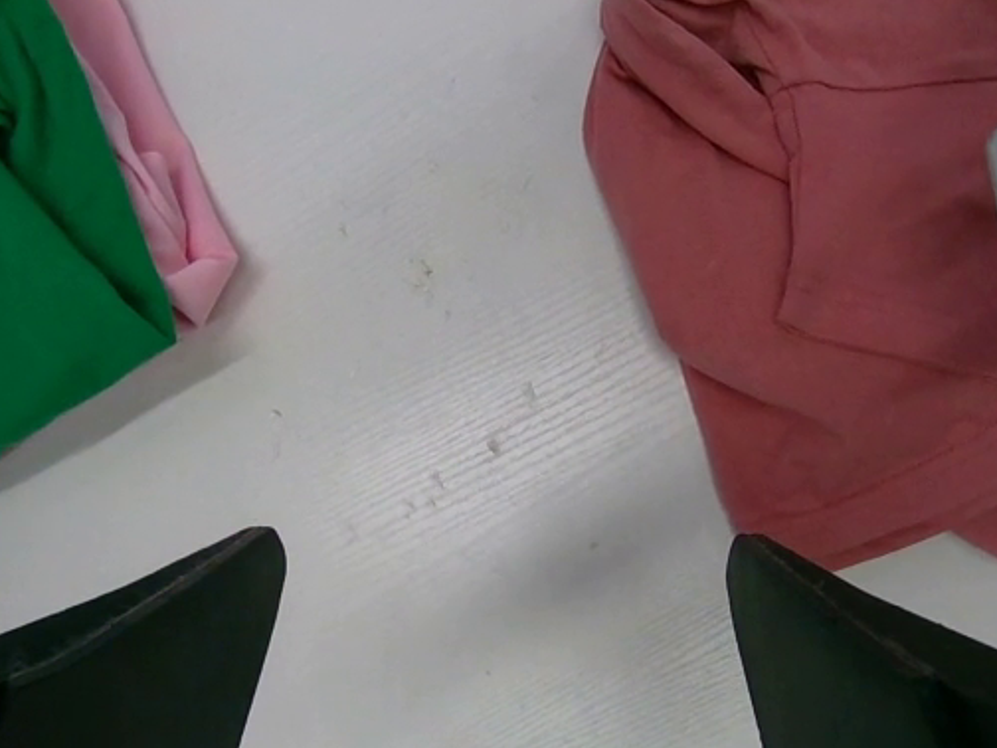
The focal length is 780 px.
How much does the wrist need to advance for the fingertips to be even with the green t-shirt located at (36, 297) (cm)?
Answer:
The green t-shirt located at (36, 297): 15.8 centimetres.
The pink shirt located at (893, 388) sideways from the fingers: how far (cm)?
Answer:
From here, 14.6 centimetres right.
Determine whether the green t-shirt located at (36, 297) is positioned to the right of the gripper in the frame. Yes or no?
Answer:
no
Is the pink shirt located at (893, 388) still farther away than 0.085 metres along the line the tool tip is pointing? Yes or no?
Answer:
yes
